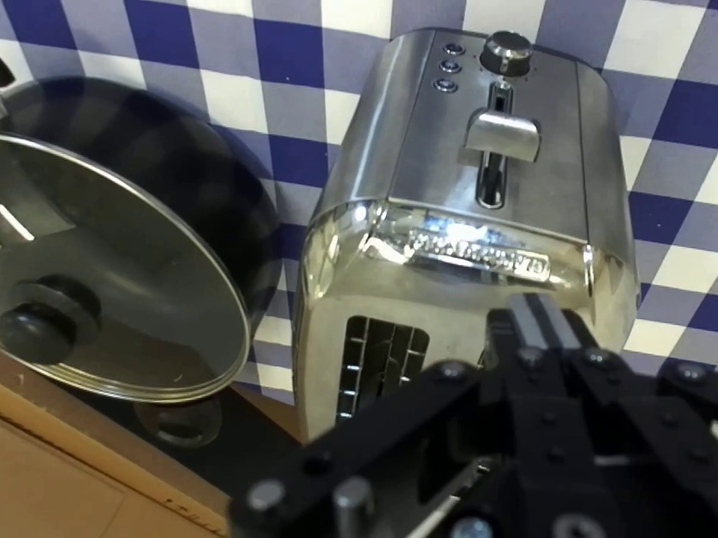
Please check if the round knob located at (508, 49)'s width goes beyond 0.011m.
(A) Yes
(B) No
A
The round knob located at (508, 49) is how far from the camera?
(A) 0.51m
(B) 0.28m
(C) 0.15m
B
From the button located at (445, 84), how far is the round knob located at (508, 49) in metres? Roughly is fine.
0.04m
